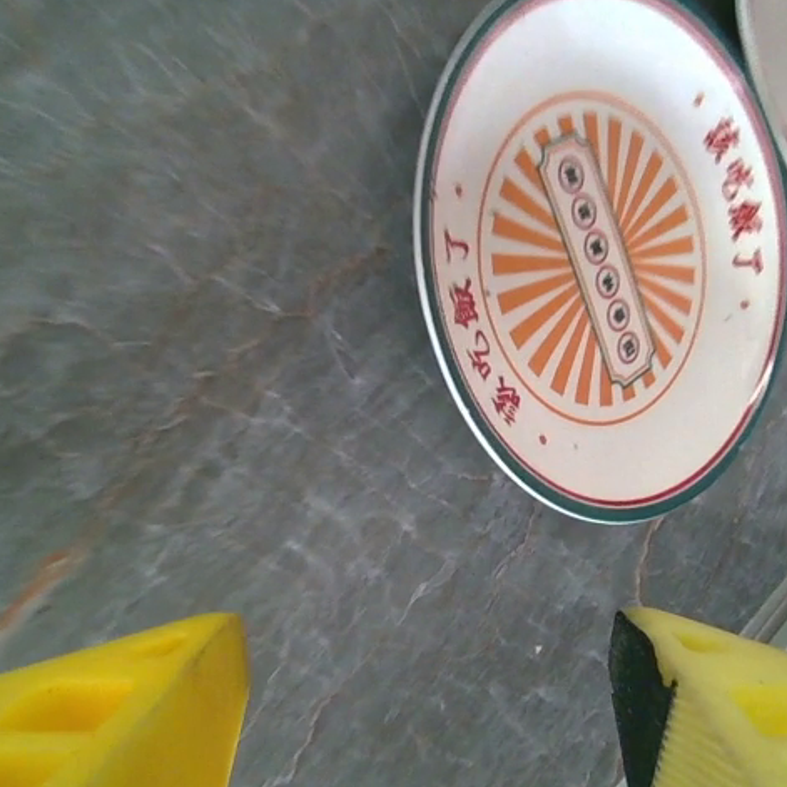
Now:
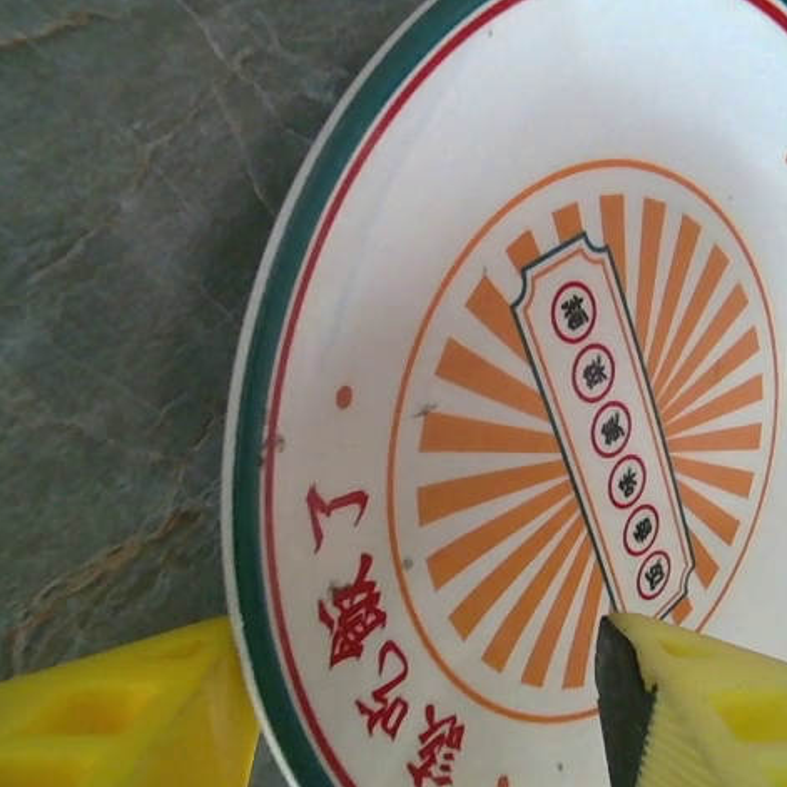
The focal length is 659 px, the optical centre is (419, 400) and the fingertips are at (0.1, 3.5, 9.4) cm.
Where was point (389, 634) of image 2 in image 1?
[480, 326]
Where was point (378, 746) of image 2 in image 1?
[478, 378]
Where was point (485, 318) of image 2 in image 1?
[523, 169]
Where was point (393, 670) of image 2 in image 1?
[482, 346]
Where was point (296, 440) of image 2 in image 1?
[440, 201]
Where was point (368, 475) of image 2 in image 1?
[469, 236]
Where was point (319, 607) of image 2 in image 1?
[450, 290]
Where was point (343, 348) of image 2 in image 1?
[459, 163]
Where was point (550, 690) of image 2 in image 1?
[567, 400]
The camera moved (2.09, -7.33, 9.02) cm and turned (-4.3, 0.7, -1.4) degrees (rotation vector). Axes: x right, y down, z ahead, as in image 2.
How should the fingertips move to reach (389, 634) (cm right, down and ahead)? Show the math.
In image 1: (480, 326)
Lens distortion: small
Corrected for the turn = (480, 326) rotated by (4.3, -0.7, 1.4) degrees = (475, 277)
Parallax in y = 277 − 634 = -357 px
Pixels from centre = 277 − 400 = -123 px
Depth = (focal length × move down − pixels from centre × move ahead) / parallax = (659 × (-7.33) − (-123) × 9.02) / (-357) = (-4830.47 − (-1109.46)) / (-357) = -3721.01 / (-357) = 10.4 cm
Right of the camera = (x − centre x) × depth / focal length = (389 − 419) × 10.4 / 659 = -0.5 cm
Down from the camera = (y − centre y) × depth / focal length = (634 − 400) × 10.4 / 659 = 3.7 cm
Offset = (right, down, depth) − fingertips = (-0.5, 3.7, 10.4) − (0.1, 3.5, 9.4) = (-0.6, 0.2, 1.0) cm
Is that point where the fingertips would close? maybe
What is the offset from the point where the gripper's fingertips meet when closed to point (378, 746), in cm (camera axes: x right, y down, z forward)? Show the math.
In image 1: (478, 378)
Lens distortion: small
Corrected for the turn = (478, 378) rotated by (4.3, -0.7, 1.4) degrees = (471, 330)
Parallax in y = 330 − 746 = -416 px
Pixels from centre = 330 − 400 = -70 px
Depth = (focal length × move down − pixels from centre × move ahead) / parallax = (659 × (-7.33) − (-70) × 9.02) / (-416) = (-4830.47 − (-631.4)) / (-416) = -4199.07 / (-416) = 10.1 cm
Right of the camera = (x − centre x) × depth / focal length = (378 − 419) × 10.1 / 659 = -0.6 cm
Down from the camera = (y − centre y) × depth / focal length = (746 − 400) × 10.1 / 659 = 5.3 cm
Offset = (right, down, depth) − fingertips = (-0.6, 5.3, 10.1) − (0.1, 3.5, 9.4) = (-0.7, 1.8, 0.7) cm
Is that point where the fingertips would close? no
